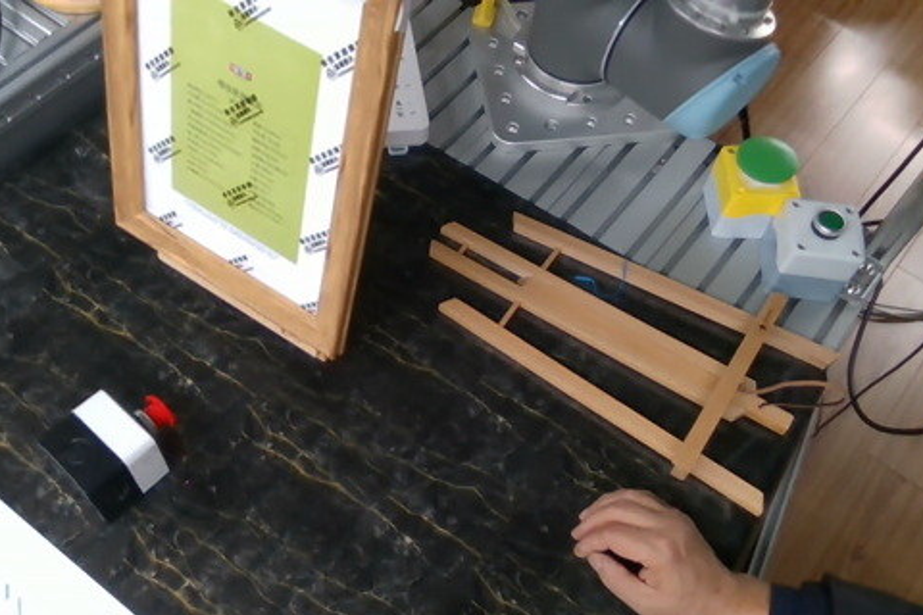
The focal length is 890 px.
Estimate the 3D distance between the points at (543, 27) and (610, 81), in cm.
9.7
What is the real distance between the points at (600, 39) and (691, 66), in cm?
10.2
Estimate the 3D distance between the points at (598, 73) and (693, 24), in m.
0.126
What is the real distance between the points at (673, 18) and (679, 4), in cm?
1.3
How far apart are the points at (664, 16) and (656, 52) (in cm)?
3.4
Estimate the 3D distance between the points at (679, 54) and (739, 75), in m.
0.059
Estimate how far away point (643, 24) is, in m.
0.885
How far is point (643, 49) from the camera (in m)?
0.887
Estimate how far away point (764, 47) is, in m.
0.850
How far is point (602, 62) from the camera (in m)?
0.924
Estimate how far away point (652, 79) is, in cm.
89.0
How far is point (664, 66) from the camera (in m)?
0.875
